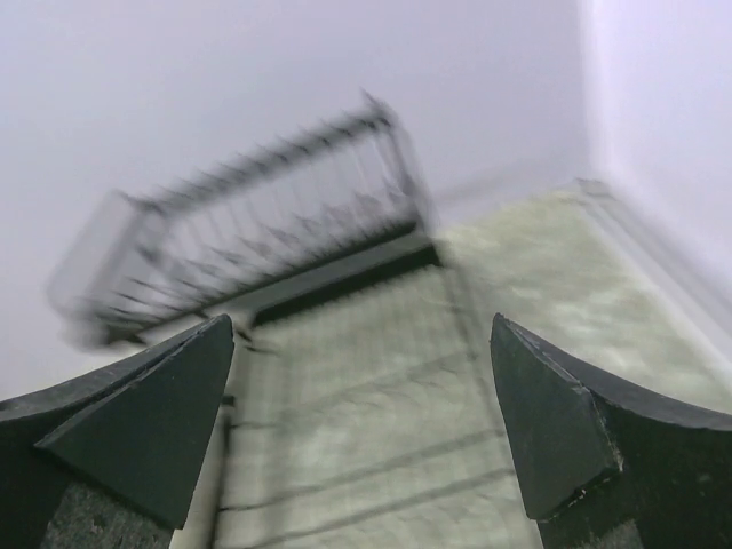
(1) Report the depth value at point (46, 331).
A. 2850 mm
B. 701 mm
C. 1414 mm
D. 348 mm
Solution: B
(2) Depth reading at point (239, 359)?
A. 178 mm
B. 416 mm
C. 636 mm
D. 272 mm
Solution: C
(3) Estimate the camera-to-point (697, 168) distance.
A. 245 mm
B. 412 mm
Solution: B
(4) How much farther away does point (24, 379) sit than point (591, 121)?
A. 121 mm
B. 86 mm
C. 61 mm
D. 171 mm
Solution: D
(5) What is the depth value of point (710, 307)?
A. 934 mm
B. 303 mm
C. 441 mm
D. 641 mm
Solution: C
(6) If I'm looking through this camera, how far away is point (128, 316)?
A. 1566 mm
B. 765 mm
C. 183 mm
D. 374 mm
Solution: D
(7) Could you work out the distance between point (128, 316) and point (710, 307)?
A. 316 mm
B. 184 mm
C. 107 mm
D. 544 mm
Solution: D
